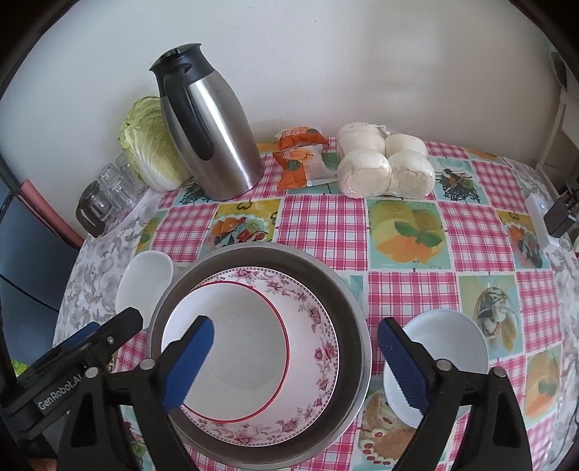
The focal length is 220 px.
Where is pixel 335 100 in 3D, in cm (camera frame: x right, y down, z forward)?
(8.4, -31.2, 36.4)

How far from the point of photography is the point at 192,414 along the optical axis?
0.532ft

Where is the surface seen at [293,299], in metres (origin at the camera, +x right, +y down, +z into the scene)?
(0.000, 0.043, 0.217)

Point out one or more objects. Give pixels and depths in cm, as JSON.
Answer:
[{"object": "small white bowl", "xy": [445, 348], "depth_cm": 17.3}, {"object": "steel basin", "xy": [347, 308], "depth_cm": 18.9}, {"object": "floral plate", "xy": [318, 348], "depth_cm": 19.4}, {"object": "red-rimmed bowl", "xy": [232, 341], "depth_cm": 22.0}]

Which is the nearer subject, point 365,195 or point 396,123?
point 365,195

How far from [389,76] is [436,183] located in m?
0.227

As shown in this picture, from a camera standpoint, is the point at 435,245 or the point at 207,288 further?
the point at 435,245

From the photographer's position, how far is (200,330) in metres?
0.092

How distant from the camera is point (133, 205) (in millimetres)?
423

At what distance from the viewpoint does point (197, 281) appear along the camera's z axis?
230 mm

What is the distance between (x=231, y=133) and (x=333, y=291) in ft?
0.860

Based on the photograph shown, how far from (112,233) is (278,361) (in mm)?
489

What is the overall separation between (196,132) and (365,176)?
0.220 meters

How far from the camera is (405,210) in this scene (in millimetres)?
289

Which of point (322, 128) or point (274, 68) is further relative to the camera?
point (322, 128)

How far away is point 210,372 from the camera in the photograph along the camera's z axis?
20.5cm

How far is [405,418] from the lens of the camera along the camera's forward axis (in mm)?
133

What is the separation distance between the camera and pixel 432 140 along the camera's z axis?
0.387 metres
